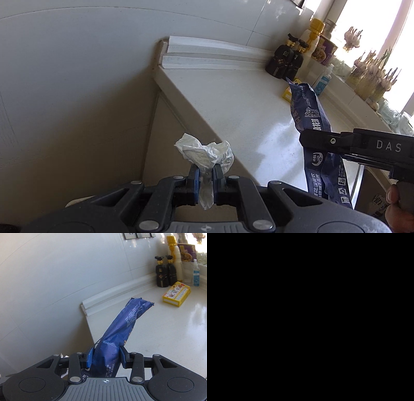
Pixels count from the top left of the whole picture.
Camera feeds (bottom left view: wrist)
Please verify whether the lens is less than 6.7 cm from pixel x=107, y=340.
nope
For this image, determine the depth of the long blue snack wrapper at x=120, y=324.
11.4 cm
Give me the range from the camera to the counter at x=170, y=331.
23.9 cm
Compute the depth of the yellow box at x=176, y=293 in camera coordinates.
31.6 cm
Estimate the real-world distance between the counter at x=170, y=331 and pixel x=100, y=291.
30.7 cm
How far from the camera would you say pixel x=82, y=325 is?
48.4 cm
